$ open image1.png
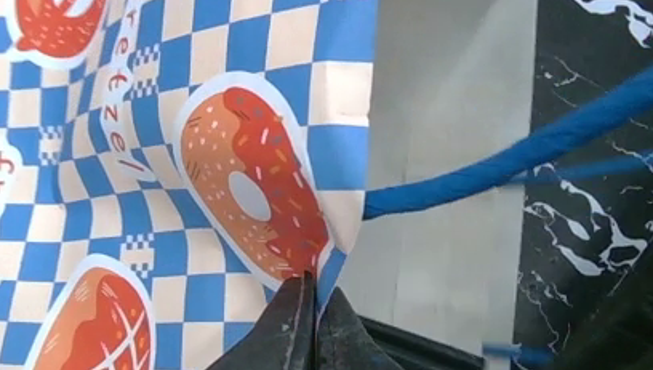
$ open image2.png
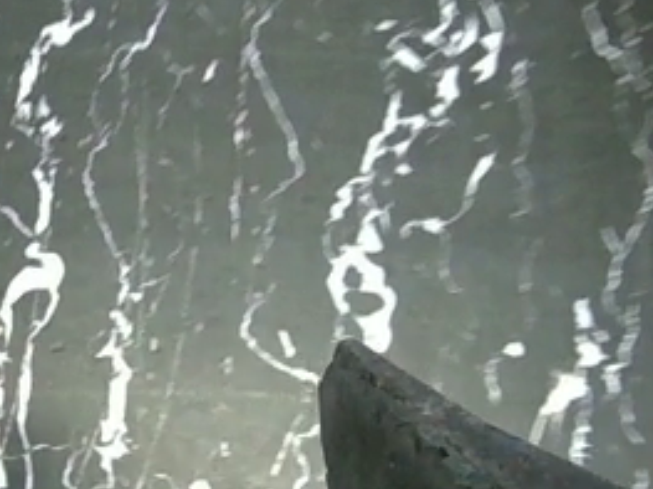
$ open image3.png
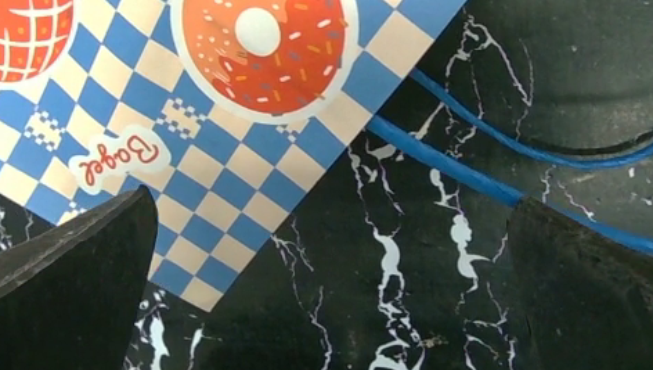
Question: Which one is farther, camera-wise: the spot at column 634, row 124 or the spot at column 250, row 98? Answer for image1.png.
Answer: the spot at column 634, row 124

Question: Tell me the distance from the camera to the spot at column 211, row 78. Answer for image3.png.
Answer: 15.8 cm

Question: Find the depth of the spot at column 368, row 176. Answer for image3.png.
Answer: 25.9 cm

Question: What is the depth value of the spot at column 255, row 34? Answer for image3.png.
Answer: 14.6 cm

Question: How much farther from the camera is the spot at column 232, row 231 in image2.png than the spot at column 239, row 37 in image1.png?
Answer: 29.4 cm

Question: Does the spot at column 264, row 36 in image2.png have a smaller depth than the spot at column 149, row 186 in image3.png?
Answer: no

